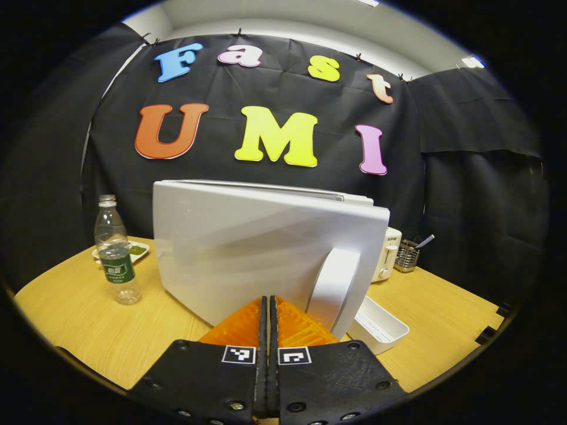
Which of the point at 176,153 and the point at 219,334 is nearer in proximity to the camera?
the point at 219,334

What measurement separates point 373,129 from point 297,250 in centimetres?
91.2

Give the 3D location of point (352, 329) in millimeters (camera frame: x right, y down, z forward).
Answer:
(111, 204, 226)

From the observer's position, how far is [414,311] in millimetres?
285

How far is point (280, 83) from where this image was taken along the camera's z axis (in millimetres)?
685

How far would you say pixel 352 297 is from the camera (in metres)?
0.126

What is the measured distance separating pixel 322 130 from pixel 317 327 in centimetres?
83.4

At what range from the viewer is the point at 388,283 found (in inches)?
16.61

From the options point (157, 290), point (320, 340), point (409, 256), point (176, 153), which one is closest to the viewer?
point (320, 340)

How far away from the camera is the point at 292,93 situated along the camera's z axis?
2.322ft

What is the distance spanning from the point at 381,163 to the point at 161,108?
1.021m

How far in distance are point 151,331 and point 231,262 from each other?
0.686ft

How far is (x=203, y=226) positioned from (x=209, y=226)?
11 millimetres

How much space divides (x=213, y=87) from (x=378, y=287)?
1.013m

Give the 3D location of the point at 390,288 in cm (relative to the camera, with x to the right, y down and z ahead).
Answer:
(27.9, 22.1, 39.3)

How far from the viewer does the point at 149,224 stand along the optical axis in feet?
1.946

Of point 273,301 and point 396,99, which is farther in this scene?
point 396,99

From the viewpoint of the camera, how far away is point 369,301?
0.942ft

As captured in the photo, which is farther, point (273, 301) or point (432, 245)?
point (432, 245)

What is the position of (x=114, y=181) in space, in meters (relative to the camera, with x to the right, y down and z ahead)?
(-0.659, -0.143, 0.510)

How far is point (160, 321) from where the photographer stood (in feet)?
0.673

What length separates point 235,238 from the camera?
16.6cm

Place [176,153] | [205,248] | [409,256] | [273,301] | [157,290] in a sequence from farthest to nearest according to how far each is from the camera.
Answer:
[176,153]
[409,256]
[157,290]
[205,248]
[273,301]
